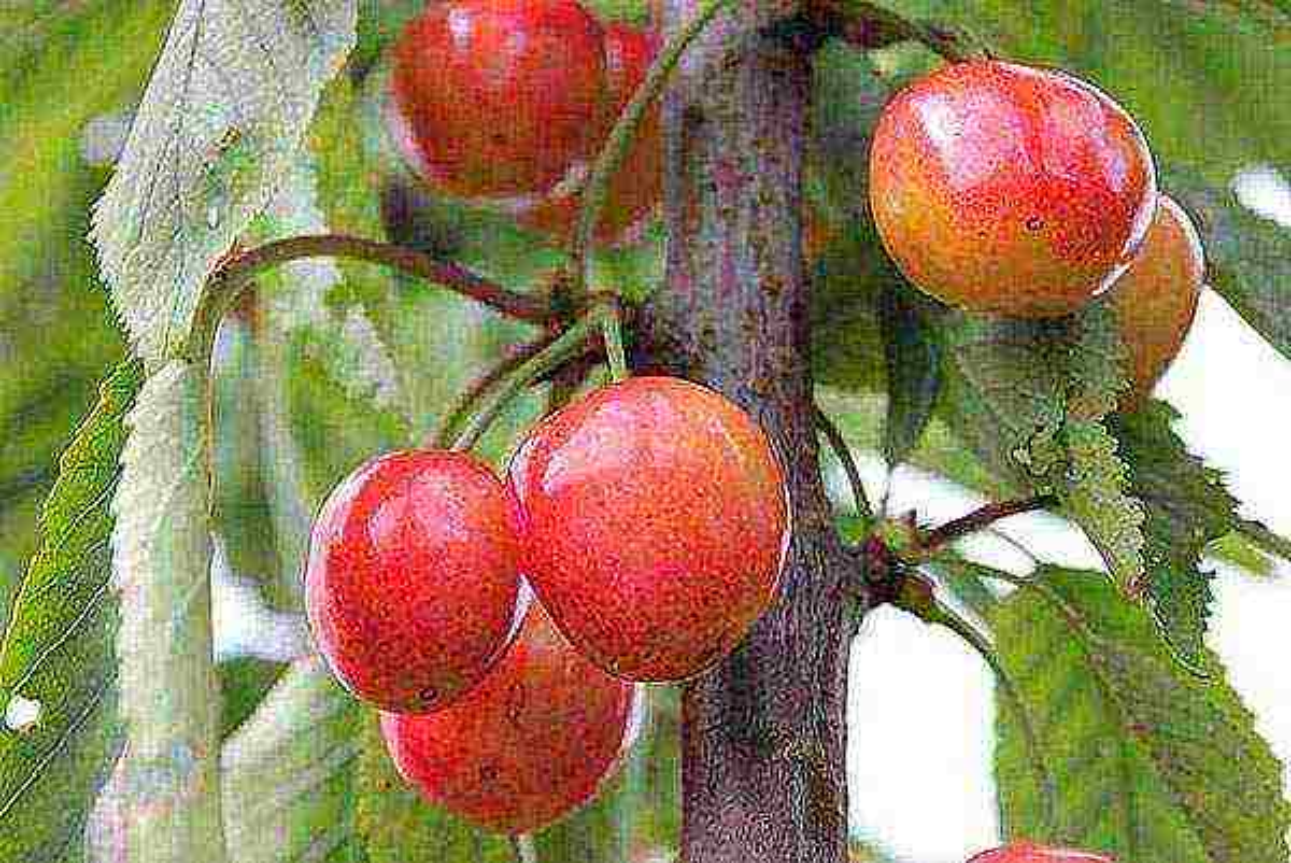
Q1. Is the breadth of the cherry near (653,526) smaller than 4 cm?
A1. yes

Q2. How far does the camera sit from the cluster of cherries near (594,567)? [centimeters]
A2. 22.9 cm

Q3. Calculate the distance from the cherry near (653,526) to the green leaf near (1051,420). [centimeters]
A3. 4.1 cm

